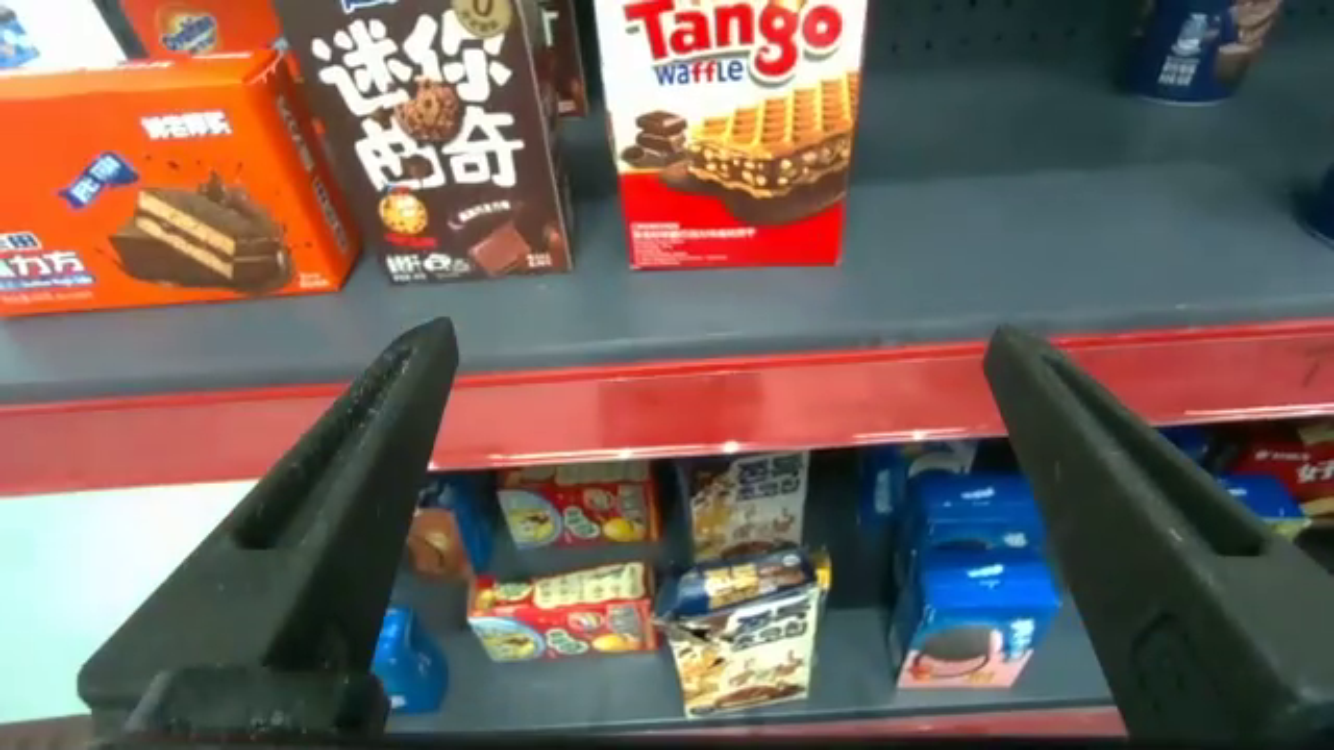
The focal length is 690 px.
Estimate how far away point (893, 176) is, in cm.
38.6
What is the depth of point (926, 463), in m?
0.578
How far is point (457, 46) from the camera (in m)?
0.255
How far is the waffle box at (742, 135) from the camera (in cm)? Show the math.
Physical size: about 9.9 cm
Edge pixels: (611, 135), (855, 135)
Size in the image = 855 - 611 = 244 px
Depth = focal length * physical size / size in the image = 690 * 9.9 / 244 = 28.0 cm
